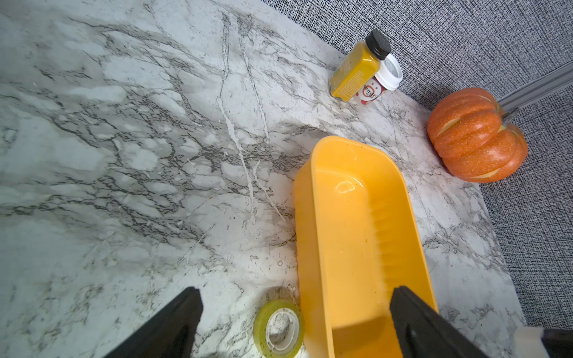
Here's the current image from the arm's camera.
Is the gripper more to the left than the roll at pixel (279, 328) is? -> Nope.
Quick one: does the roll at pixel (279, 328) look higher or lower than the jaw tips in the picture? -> The roll at pixel (279, 328) is lower in the picture.
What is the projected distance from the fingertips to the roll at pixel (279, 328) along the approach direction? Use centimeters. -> Moving straight along its axis, the tool tip reaches the level of the roll at pixel (279, 328) after 5.4 centimeters.
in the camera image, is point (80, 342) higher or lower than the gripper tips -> In the camera image, point (80, 342) appears lower than the gripper tips.
